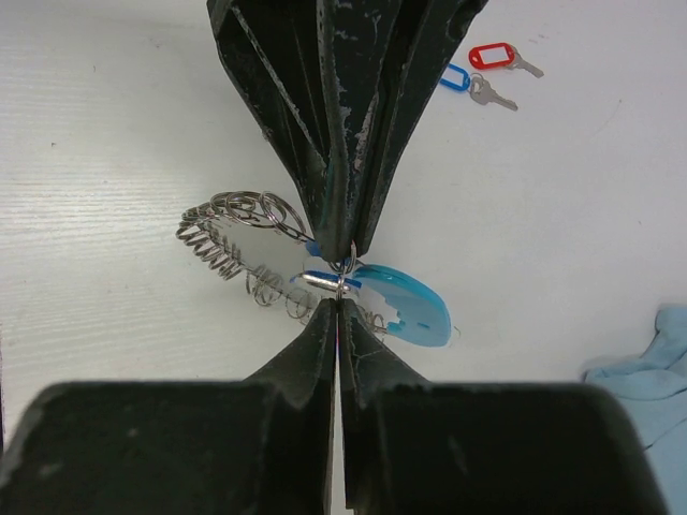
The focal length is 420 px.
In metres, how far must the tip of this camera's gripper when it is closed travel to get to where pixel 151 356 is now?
0.17

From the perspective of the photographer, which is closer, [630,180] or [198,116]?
[198,116]

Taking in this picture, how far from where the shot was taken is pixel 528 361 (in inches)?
13.99

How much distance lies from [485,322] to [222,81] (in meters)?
0.28

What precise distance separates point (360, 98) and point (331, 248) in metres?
0.05

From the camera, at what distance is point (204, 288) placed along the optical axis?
10.92 inches

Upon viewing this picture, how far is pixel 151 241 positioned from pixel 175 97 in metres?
0.10

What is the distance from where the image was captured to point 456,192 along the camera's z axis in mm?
353

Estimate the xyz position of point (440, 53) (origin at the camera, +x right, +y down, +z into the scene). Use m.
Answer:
(0.023, -0.048, 0.097)

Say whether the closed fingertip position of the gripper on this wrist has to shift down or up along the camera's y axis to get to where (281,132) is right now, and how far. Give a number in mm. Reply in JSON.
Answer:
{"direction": "up", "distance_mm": 58}

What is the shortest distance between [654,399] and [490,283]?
0.15 metres

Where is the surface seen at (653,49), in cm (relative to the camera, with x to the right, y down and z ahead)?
(34.7, -23.4, 46.5)

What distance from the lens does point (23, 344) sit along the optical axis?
0.24 m

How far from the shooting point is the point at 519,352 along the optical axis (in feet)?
1.16

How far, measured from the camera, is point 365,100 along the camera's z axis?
0.10 metres

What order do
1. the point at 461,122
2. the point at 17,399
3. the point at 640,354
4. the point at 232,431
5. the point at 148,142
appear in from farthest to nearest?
the point at 640,354, the point at 461,122, the point at 148,142, the point at 17,399, the point at 232,431

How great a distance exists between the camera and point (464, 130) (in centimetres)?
36.4

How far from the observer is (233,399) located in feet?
0.11

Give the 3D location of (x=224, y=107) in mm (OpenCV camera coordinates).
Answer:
(-84, -108, 298)

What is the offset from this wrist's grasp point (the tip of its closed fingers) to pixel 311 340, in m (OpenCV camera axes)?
(-0.006, 0.003, -0.047)

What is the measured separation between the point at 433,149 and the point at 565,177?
14.4 centimetres

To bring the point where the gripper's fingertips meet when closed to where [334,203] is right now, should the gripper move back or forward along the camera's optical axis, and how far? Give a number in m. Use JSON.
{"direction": "back", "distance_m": 0.028}

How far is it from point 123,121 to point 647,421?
448 mm

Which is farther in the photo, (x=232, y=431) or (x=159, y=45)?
(x=159, y=45)

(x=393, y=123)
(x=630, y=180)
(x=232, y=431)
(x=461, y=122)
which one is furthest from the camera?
(x=630, y=180)

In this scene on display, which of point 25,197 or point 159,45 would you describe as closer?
point 25,197

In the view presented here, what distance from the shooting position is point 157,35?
28.9 cm
